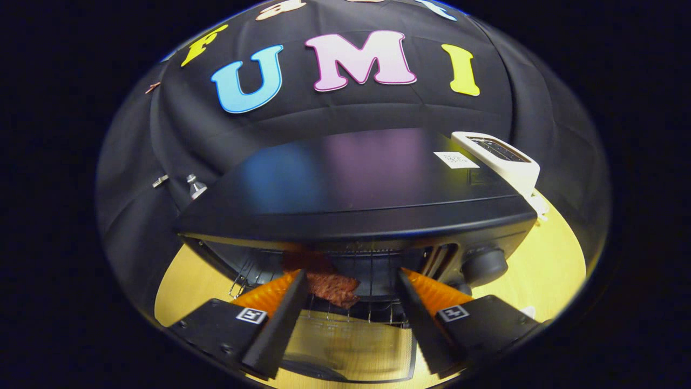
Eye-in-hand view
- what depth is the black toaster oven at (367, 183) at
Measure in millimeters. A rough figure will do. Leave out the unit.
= 121
